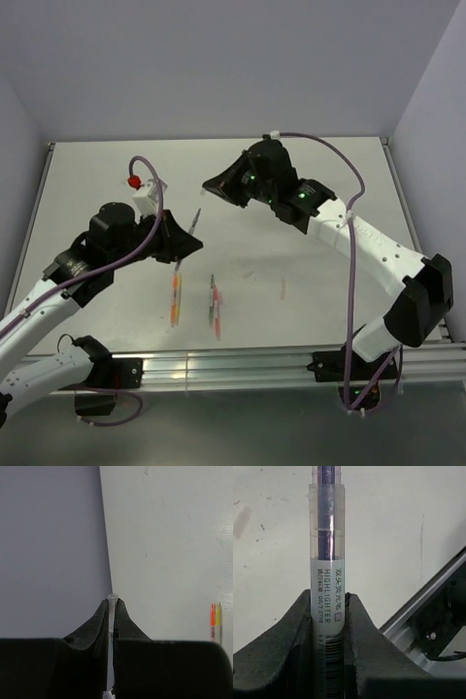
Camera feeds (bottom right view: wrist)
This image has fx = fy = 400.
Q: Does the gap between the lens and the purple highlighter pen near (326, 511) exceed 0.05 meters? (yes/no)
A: Yes.
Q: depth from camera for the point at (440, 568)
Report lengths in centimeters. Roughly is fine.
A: Roughly 60 centimeters.
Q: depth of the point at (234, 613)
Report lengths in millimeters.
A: The camera is 390 millimeters from the point at (234, 613).
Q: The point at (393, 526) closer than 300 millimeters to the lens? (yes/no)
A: No.
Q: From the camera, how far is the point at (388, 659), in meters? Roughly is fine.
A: Roughly 0.09 meters from the viewpoint.
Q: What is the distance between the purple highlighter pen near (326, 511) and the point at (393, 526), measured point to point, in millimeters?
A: It's about 440 millimeters.
